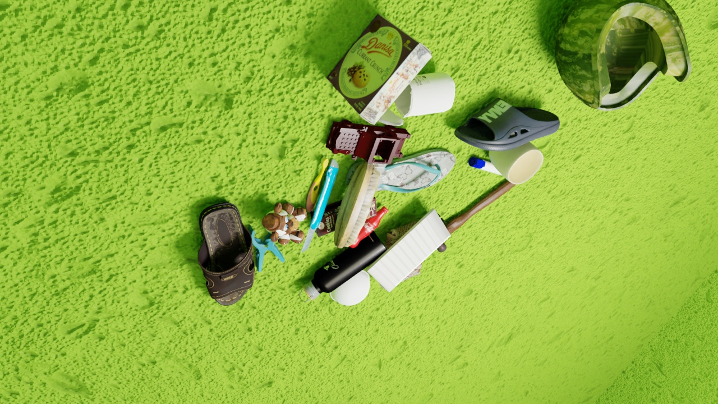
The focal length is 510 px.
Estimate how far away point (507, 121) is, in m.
1.08
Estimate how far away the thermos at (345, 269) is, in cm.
120.2
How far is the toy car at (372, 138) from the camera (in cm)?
101.5
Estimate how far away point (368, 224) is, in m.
1.15
